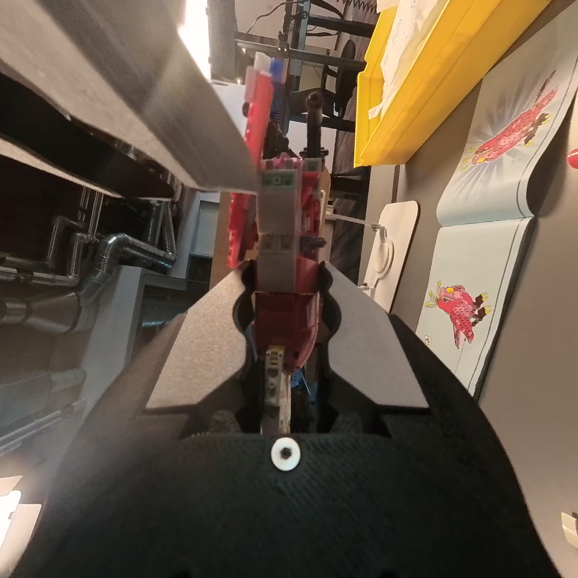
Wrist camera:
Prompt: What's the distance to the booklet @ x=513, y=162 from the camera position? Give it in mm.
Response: Roughly 239 mm.

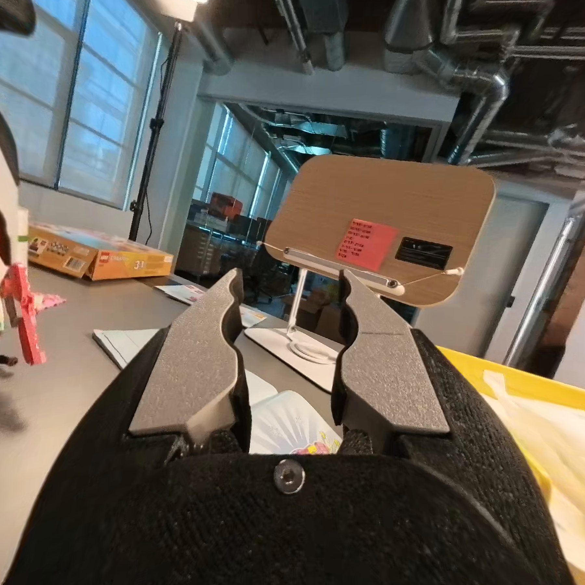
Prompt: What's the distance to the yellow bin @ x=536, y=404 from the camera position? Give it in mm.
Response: Roughly 234 mm.

